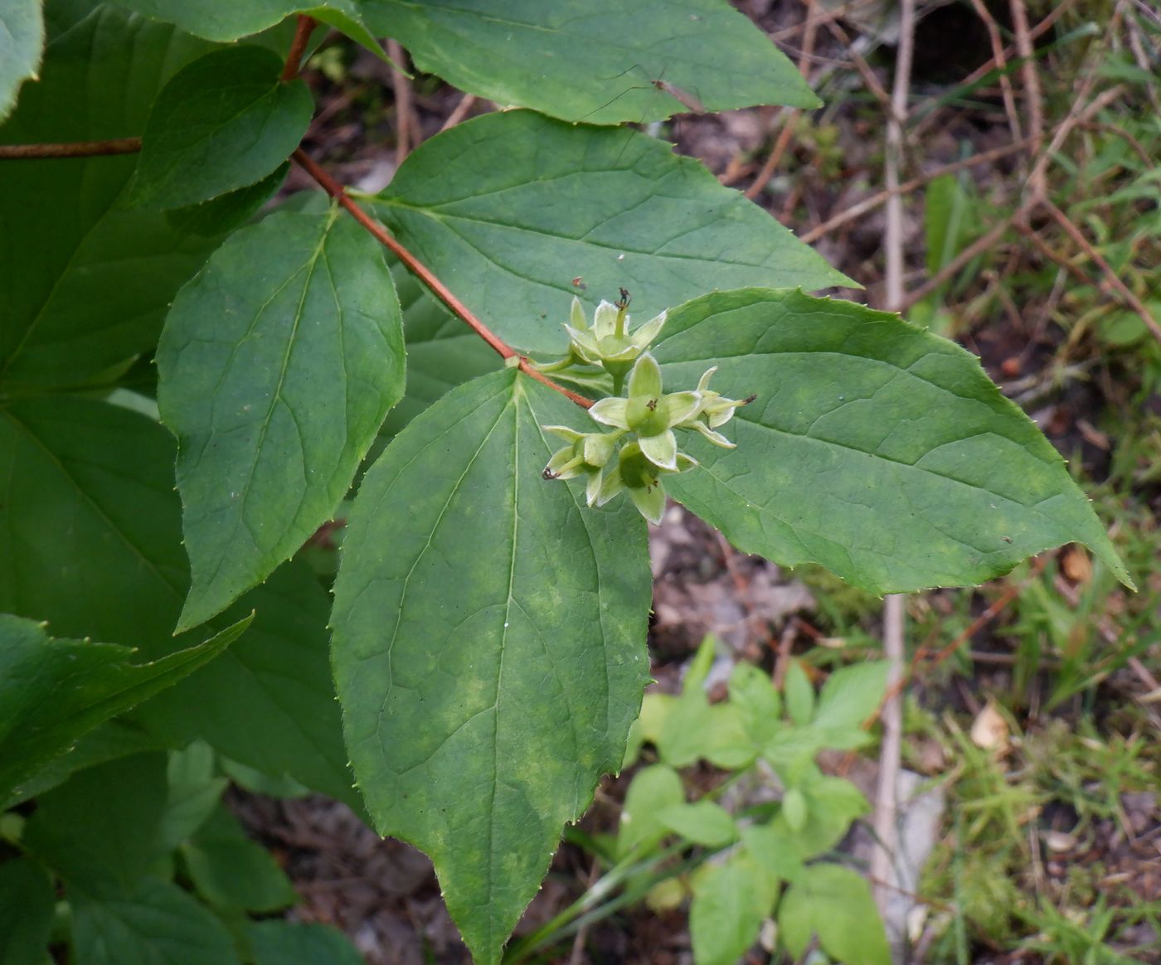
[INFO] the large green leaf at <485, 643> grasp width: 4.2 cm
[INFO] the large green leaf at <485, 643> observed depth: 17.8 cm
[INFO] the large green leaf at <485, 643> length: 7.8 cm
